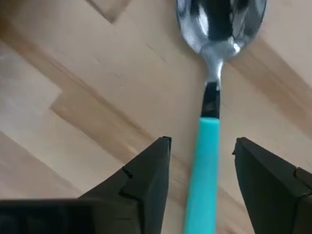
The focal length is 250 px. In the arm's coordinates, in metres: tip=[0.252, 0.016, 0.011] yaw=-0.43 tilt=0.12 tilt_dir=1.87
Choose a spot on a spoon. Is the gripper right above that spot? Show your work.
Spoon: at (220, 27)
Going straight down, the gripper lands at: (208, 135)
Error right in the image ≈ 0.004 m
Error up in the image ≈ 0.054 m
Image right, in the arm's axes = (cos(yaw), sin(yaw)) = (cos(-0.43), sin(-0.43)) = (0.909, -0.417)
Image up, in the arm's axes = (-sin(yaw), cos(yaw)) = (0.417, 0.909)
Move = error right × image right + error up × image up = 0.004 × (0.909, -0.417) + 0.054 × (0.417, 0.909) = (0.026, 0.047) m
New position = tip + move = (0.252, 0.016) + (0.026, 0.047) = (0.278, 0.063) m
Length of the move = √(0.026² + 0.047²) = 0.054 m
Lined up (within 0.02 m)? 0.054 ≥ 0.02, so no
